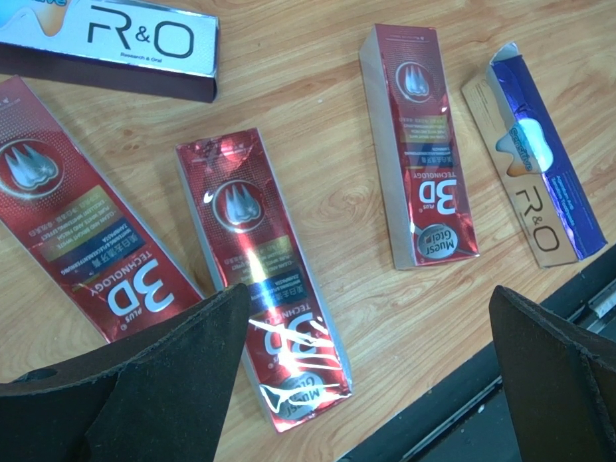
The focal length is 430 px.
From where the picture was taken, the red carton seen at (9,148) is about 24.1 centimetres away.
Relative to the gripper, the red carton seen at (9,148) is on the left.
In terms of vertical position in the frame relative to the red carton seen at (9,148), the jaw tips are further down.
